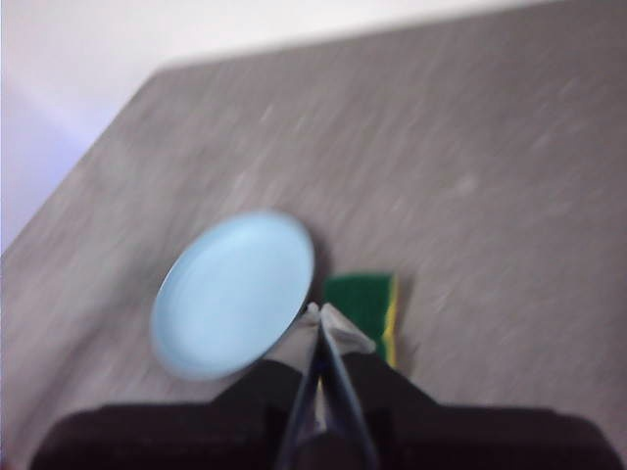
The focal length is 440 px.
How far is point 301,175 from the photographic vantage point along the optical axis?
0.579 metres

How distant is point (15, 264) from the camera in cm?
75.4

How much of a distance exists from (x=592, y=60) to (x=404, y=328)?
365mm

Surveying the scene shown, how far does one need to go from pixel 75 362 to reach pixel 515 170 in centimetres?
55.7

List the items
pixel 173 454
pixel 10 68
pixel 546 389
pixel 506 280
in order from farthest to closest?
pixel 10 68
pixel 506 280
pixel 546 389
pixel 173 454

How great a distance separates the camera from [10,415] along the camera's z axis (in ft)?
1.785

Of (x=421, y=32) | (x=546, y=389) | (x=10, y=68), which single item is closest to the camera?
(x=546, y=389)

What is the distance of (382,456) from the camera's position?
6.4cm

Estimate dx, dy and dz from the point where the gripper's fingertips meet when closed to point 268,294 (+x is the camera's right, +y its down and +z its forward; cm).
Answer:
(-5.7, 4.0, 34.2)

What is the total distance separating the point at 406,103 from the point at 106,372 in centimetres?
49.4

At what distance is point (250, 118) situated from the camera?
2.346 feet

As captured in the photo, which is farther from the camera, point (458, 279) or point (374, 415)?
point (458, 279)

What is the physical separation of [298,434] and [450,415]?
0.042 metres

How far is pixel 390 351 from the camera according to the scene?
0.371m

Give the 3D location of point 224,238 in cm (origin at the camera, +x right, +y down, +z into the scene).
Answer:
(-11.9, 0.6, 54.5)

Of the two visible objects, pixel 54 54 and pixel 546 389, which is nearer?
pixel 546 389

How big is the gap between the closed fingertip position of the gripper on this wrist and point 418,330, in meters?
0.279

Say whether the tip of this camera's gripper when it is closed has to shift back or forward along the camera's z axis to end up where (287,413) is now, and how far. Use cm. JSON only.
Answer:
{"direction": "back", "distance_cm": 5.8}

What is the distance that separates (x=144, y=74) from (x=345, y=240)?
2.721 ft

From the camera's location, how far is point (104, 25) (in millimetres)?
974

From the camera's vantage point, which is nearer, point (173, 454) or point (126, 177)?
point (173, 454)

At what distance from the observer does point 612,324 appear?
33.2 cm

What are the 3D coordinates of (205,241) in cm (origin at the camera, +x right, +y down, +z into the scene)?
(-14.4, 0.9, 54.6)

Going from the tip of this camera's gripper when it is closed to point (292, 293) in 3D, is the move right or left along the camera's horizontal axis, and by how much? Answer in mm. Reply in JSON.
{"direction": "left", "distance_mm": 30}

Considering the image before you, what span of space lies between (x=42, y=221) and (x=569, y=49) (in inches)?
34.01

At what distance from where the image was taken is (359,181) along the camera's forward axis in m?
0.529

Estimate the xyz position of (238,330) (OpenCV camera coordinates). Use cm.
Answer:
(-8.7, 10.2, 46.5)
